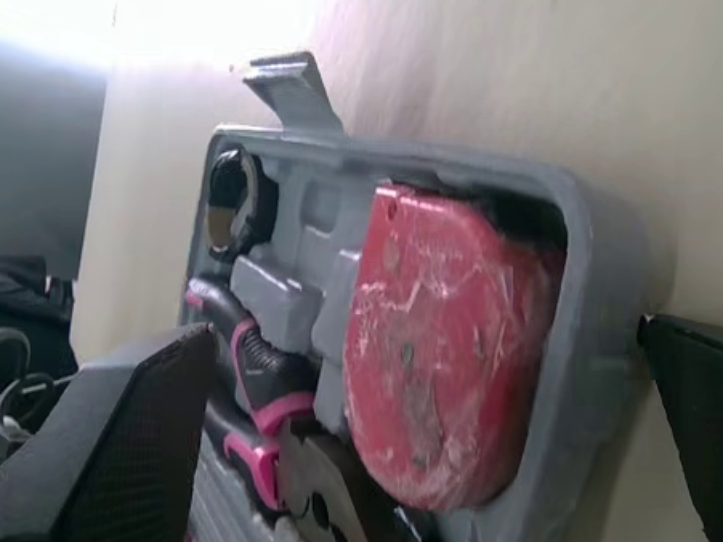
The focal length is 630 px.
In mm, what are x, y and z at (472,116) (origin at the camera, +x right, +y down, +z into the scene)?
(24, -34, 139)

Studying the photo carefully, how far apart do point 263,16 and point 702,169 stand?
232mm

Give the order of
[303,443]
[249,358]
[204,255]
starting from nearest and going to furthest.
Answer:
[303,443] < [249,358] < [204,255]

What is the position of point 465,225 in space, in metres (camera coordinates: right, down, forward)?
(0.017, -0.007, 0.103)

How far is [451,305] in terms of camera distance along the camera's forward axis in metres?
0.105

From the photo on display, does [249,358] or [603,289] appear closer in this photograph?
[603,289]

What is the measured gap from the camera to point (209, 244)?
0.243 metres

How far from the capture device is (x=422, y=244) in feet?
0.375

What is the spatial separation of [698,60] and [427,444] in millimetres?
76

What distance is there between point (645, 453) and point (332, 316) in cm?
8.4

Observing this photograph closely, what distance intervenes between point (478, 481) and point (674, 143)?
0.200ft

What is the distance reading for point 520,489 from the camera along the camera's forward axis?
0.093m

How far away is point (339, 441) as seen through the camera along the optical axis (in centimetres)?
15.4

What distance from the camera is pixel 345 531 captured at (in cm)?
13.8

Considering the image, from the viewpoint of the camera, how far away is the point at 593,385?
0.090 meters

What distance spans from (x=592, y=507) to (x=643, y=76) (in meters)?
0.073

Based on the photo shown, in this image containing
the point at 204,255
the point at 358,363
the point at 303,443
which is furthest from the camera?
the point at 204,255

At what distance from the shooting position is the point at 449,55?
0.150 metres

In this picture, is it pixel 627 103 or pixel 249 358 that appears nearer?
pixel 627 103

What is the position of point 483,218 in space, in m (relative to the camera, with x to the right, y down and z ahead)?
(0.020, -0.008, 0.102)

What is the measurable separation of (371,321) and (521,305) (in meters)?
0.044

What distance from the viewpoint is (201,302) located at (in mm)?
230

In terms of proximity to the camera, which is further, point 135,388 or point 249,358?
point 249,358
